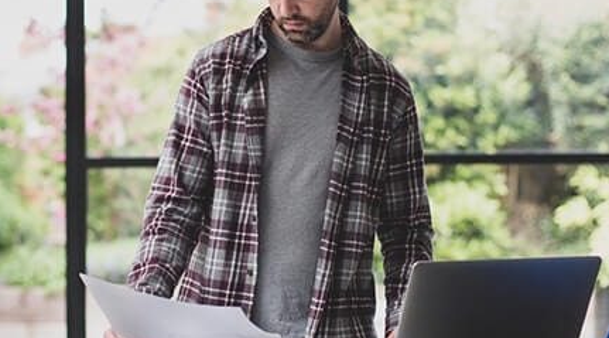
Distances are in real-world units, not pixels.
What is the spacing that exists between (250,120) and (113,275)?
2.08 metres

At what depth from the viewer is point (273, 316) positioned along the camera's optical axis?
6.85 ft

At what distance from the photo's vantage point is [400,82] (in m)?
2.16

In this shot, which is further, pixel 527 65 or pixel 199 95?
pixel 527 65

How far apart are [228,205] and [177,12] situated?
194 centimetres

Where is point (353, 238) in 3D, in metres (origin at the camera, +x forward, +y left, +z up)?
(2.08, -0.09, -0.13)

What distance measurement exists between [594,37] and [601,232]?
0.71m

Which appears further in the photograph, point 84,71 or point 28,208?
point 28,208

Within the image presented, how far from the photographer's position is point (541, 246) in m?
3.96

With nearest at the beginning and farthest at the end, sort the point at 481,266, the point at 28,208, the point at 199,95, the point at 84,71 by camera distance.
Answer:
the point at 481,266 < the point at 199,95 < the point at 84,71 < the point at 28,208

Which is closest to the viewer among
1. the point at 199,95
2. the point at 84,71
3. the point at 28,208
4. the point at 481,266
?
the point at 481,266

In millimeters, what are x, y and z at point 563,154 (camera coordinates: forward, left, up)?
(3900, -929, 51)

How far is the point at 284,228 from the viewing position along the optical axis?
2088mm

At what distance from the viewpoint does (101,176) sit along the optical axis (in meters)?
3.83

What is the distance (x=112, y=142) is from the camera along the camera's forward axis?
12.5 ft

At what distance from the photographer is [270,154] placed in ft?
6.88

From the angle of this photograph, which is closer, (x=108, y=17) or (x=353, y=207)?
(x=353, y=207)

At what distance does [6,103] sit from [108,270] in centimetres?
450

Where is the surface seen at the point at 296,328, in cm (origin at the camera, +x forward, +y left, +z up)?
(206, 2, -30)

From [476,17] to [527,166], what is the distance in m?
0.57

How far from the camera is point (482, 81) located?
3.92 metres

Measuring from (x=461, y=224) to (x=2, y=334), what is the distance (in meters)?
3.98

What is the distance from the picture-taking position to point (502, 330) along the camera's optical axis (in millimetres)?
1590
